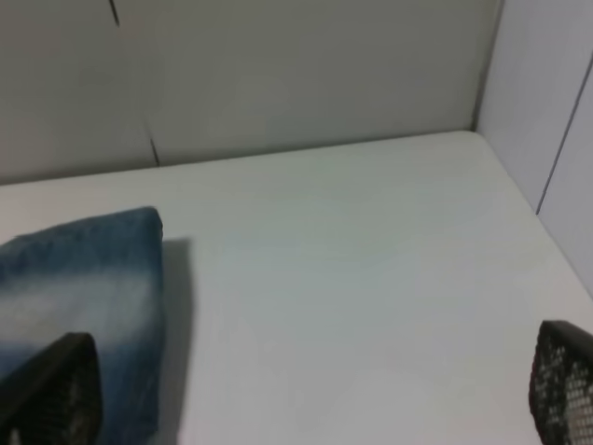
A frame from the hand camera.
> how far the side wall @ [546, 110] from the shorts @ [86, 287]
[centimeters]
46.4 cm.
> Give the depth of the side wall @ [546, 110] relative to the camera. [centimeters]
56.6 cm.
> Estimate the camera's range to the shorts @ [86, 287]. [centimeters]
48.8 cm.
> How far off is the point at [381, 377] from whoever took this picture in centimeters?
47.2 cm.
